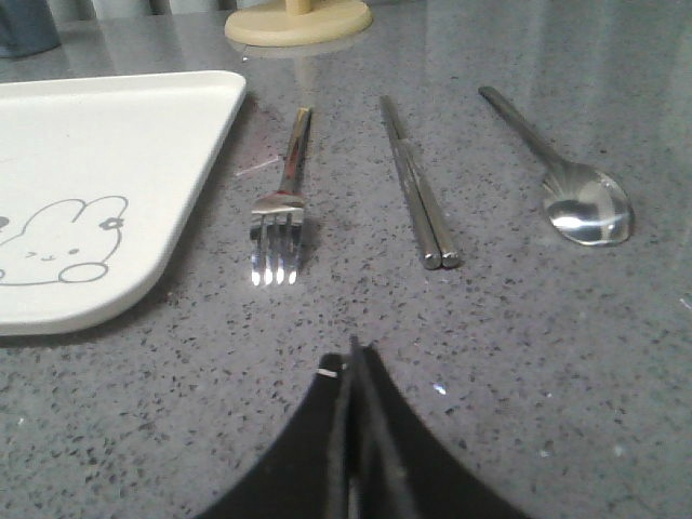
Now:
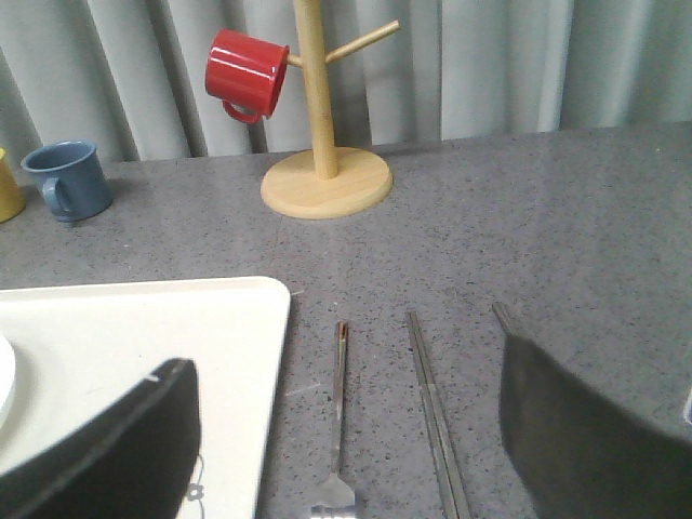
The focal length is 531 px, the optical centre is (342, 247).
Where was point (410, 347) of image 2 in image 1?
[382, 121]
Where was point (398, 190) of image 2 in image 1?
[378, 26]
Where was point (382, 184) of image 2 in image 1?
[359, 16]
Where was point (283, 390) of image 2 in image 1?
[232, 154]
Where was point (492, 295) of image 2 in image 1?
[479, 84]
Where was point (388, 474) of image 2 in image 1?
[349, 205]
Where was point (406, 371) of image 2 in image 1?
[376, 137]
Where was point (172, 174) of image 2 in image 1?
[129, 25]
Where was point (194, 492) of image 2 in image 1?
[112, 223]
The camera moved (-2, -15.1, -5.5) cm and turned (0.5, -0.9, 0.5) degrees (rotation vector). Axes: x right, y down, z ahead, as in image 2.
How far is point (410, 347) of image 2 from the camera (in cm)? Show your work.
In image 1: (382, 121)
Lens distortion: small
Without the rotation = (382, 121) rotated by (-0.5, 0.9, -0.5) degrees = (389, 125)
Disparity in y = 125 − 347 = -222 px
Pixels from centre = 125 − 247 = -122 px
Depth = (focal length × move down − pixels from centre × move ahead) / disparity = (531 × (-15.1) − (-122) × (-5.5)) / (-222) = (-8018.1 − 671) / (-222) = -8689.1 / (-222) = 39.1 cm
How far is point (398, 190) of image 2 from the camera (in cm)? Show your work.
In image 1: (378, 26)
Lens distortion: small
Without the rotation = (378, 26) rotated by (-0.5, 0.9, -0.5) degrees = (384, 31)
Disparity in y = 31 − 190 = -159 px
Pixels from centre = 31 − 247 = -216 px
Depth = (focal length × move down − pixels from centre × move ahead) / disparity = (531 × (-15.1) − (-216) × (-5.5)) / (-159) = (-8018.1 − 1188) / (-159) = -9206.1 / (-159) = 57.9 cm
